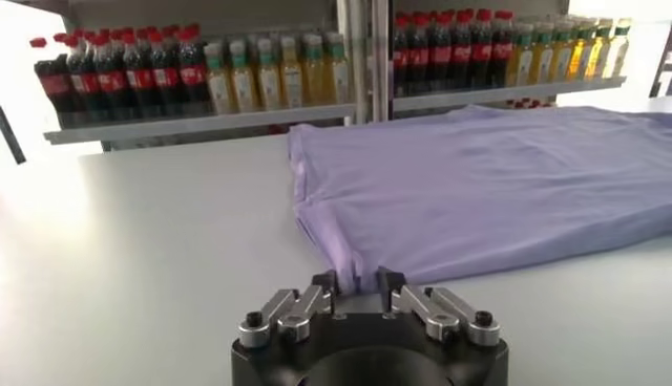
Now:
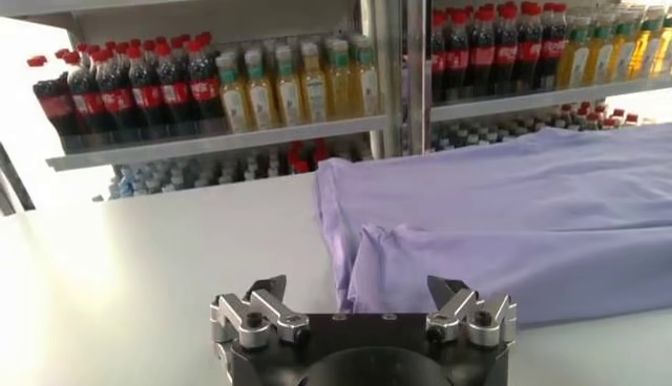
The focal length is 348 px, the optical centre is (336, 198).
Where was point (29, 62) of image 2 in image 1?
[31, 43]
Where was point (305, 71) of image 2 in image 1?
[283, 62]
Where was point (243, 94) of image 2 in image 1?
[227, 80]
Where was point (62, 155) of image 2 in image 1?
[58, 130]
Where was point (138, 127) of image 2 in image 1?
[130, 106]
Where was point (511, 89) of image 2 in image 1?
[466, 85]
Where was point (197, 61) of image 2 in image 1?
[187, 49]
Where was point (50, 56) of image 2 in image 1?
[49, 38]
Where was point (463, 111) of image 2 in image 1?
[422, 103]
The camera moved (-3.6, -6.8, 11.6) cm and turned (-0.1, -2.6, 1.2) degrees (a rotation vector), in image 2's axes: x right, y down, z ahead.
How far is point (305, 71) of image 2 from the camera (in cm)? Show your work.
Same point in image 1: (283, 62)
Lens distortion: small
Corrected for the turn = (283, 62) rotated by (0.1, 2.6, -1.2) degrees = (296, 63)
Parallax in x = 296 − 305 = -9 px, too small to triangulate
Depth by eye ≈ 89.7 cm
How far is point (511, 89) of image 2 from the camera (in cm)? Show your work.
Same point in image 1: (466, 85)
Lens distortion: small
Corrected for the turn = (466, 85) rotated by (0.1, 2.6, -1.2) degrees = (482, 79)
Parallax in x = 482 − 511 = -29 px
Pixels from centre = 482 − 336 = 146 px
Depth = (focal length × move right − pixels from centre × move ahead) / parallax = (348 × (-3.6) − 146 × 11.6) / (-29) = (-1252.8 − 1693.6) / (-29) = -2946.4 / (-29) = 101.6 cm
